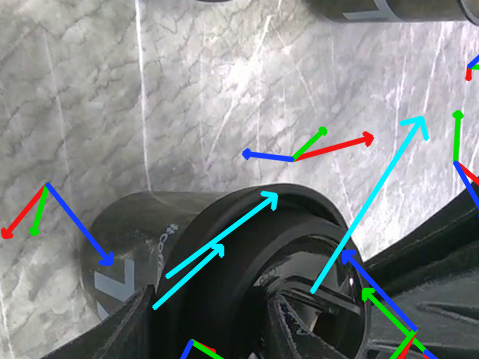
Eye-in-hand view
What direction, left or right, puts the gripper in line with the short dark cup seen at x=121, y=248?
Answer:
left
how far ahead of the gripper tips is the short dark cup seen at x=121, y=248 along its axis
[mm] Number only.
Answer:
32
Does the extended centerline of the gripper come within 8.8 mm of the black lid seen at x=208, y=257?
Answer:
No
